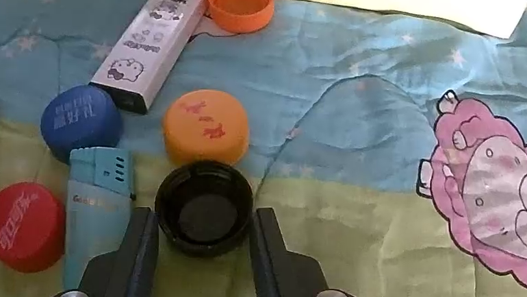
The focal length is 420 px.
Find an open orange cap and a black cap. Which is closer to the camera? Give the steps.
Open orange cap: at (240, 0), depth ~ 18.9 cm
Black cap: at (204, 208), depth ~ 12.9 cm
Compare the depths: 12.9 < 18.9
Closer: black cap
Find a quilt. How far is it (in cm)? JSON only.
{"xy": [386, 67], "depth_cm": 16.8}
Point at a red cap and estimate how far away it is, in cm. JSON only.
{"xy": [24, 226], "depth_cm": 12.3}
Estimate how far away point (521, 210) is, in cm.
12.3
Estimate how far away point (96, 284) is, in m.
0.086
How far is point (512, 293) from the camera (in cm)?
10.5
